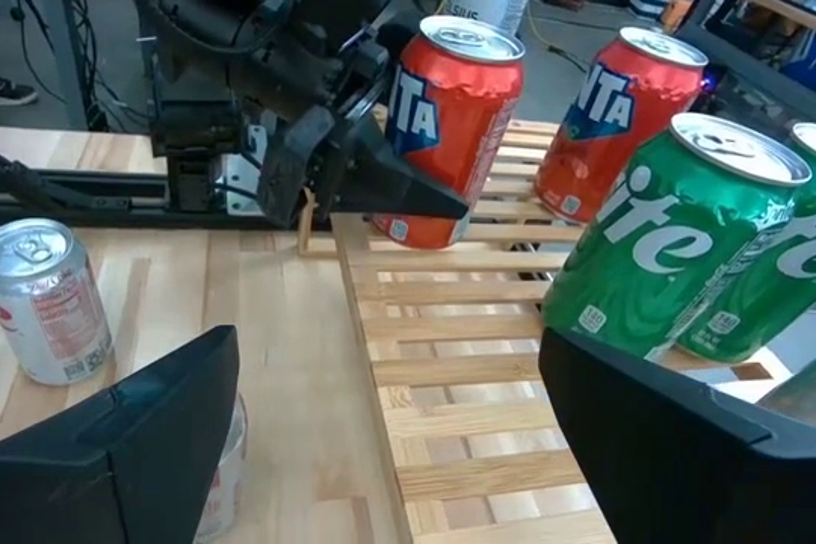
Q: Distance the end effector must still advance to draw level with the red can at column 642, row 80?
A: Approximately 210 millimeters
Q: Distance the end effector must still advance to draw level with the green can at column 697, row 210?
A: Approximately 89 millimeters
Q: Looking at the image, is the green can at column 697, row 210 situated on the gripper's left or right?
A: Right
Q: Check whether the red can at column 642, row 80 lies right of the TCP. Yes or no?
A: Yes
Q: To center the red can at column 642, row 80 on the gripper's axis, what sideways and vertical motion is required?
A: Right by 157 millimeters, up by 58 millimeters
